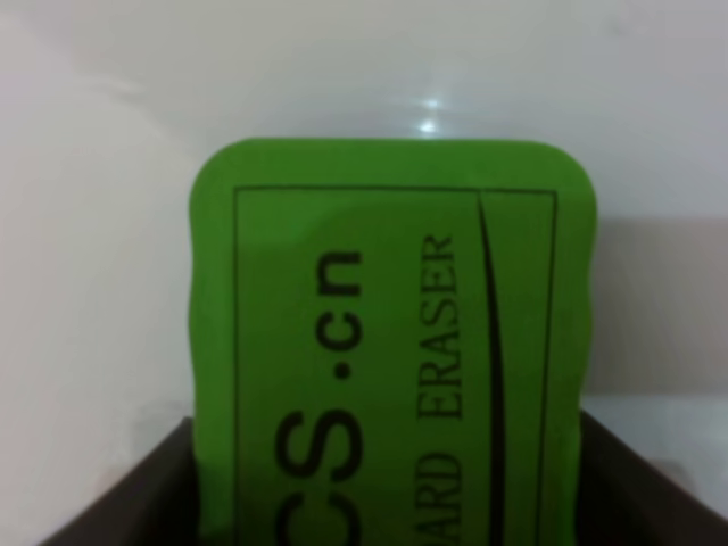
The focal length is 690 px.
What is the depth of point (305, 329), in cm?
8.7
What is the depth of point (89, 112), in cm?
12.0
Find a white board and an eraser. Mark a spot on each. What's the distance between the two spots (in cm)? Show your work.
White board: at (341, 69), depth ≈ 11.7 cm
Eraser: at (393, 342), depth ≈ 8.7 cm
Offset across the image ≈ 4.4 cm
Depth offset = 11.7 - 8.7 = 3.0 cm
Distance = √(offset across the image² + depth offset²) = √(4.4² + 3.0²) = 5.3 cm
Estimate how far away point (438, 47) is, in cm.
11.4
